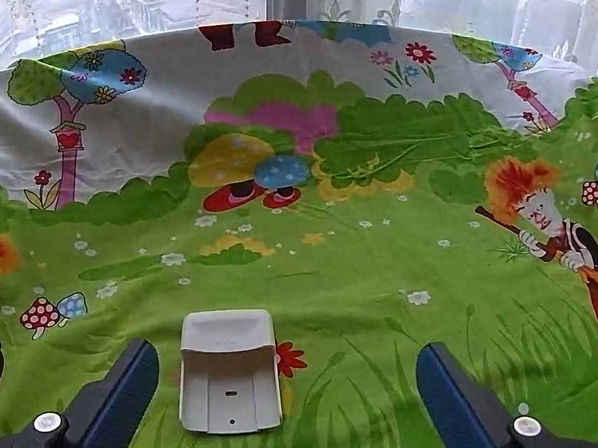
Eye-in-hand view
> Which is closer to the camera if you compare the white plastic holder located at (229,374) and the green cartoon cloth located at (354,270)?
the white plastic holder
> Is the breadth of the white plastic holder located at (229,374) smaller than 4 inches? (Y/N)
Y
